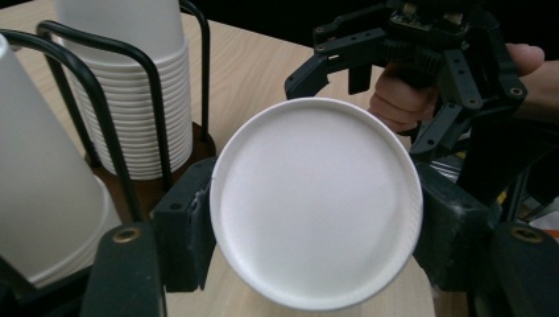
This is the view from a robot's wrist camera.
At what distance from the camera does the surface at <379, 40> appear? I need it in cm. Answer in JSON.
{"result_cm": 19.2}

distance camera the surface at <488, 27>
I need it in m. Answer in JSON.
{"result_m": 0.173}

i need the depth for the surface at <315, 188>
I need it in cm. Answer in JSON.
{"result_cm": 8.0}

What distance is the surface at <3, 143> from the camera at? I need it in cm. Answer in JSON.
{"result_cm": 9.7}

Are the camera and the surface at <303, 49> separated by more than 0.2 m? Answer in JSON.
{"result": true}

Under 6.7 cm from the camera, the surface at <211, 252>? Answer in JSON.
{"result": false}

